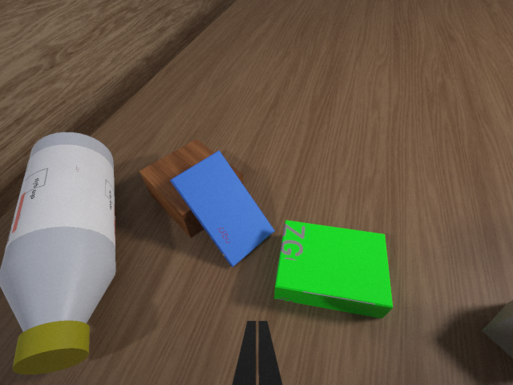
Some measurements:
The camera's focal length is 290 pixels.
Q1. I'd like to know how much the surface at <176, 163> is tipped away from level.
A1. Approx. 0°

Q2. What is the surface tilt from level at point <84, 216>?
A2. Approx. 46°

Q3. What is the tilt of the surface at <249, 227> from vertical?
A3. Approx. 53°

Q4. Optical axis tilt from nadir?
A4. Approx. 40°

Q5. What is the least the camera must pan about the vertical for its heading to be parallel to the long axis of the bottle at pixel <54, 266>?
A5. Approx. 17°

